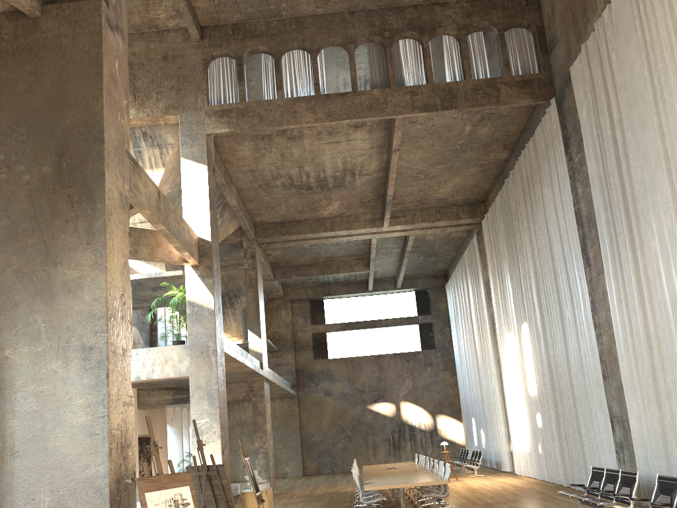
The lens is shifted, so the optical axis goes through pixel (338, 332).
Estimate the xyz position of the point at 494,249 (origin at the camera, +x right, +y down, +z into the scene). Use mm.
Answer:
(5059, -2714, 18880)

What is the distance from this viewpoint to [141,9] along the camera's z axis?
1310cm

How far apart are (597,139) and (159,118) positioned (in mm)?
9493

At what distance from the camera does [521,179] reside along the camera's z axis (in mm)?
15512

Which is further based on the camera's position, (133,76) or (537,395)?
(537,395)

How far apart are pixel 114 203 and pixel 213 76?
9367 mm

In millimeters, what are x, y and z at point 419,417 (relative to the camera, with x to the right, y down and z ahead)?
(3979, 4179, 28548)

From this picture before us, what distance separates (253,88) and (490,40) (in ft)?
25.7

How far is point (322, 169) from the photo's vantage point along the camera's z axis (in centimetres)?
1682

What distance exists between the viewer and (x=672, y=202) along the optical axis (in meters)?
8.55

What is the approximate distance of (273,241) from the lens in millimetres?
20818

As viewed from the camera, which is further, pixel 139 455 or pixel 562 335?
pixel 139 455

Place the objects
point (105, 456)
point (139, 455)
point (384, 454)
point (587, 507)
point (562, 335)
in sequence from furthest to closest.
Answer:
point (384, 454) → point (139, 455) → point (562, 335) → point (587, 507) → point (105, 456)

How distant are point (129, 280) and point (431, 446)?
23924 mm

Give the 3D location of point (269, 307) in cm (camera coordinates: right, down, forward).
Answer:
(-350, -125, 2944)

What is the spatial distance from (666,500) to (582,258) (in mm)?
5717

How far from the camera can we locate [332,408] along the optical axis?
28.8m

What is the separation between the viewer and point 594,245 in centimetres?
1180

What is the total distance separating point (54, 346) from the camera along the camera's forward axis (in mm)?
5481

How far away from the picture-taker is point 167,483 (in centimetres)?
551

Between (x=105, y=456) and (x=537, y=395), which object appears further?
(x=537, y=395)

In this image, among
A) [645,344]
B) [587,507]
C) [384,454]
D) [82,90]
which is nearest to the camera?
[82,90]

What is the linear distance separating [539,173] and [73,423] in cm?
1238
